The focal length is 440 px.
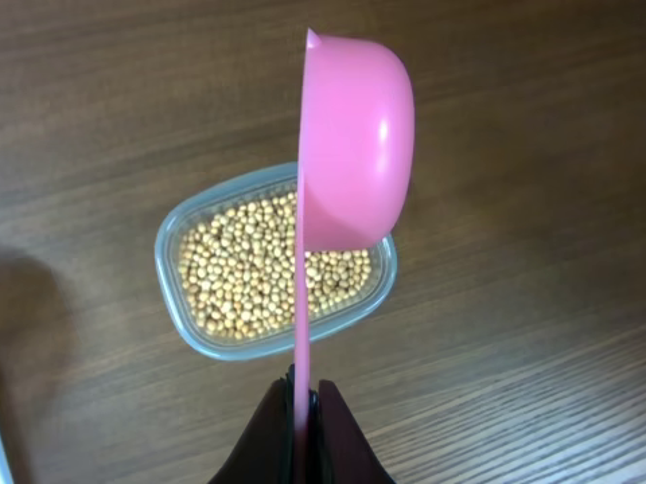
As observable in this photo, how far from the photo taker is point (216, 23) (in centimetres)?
38.8

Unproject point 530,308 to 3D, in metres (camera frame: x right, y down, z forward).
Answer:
(0.186, 0.060, 0.398)

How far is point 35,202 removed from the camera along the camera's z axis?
348 millimetres

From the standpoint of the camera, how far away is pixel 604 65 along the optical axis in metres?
0.439

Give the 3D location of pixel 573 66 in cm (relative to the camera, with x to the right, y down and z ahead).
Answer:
(24.6, -17.2, 43.4)

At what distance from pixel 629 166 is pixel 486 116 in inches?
5.87

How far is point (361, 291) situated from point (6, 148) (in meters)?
0.315

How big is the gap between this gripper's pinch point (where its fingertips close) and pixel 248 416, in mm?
286

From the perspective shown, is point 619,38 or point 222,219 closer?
point 222,219

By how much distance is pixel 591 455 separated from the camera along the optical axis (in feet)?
1.283

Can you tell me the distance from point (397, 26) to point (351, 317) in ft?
0.929

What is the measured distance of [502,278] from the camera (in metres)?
0.398

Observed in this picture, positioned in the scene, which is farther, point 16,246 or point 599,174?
point 599,174

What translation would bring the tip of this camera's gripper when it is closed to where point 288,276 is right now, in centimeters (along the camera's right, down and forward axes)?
(-2.1, -1.0, 22.3)

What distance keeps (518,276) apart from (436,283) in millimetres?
78

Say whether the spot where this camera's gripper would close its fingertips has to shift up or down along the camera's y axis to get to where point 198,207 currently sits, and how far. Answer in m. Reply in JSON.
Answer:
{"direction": "up", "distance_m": 0.058}

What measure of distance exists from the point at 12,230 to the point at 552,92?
1.642 feet

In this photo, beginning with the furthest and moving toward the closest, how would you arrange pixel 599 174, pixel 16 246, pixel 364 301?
pixel 599 174 > pixel 16 246 > pixel 364 301

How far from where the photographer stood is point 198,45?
1.258 feet

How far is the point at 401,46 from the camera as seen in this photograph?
0.411 m

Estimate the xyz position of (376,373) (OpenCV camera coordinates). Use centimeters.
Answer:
(4.5, 11.1, 37.2)

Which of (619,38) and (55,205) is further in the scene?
(619,38)

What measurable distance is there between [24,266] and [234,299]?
184 mm

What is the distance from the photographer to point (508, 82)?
16.62 inches

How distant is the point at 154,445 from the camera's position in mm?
340

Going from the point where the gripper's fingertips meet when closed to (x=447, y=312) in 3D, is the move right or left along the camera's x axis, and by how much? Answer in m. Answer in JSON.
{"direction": "right", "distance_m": 0.113}

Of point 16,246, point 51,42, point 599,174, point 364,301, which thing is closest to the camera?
point 364,301
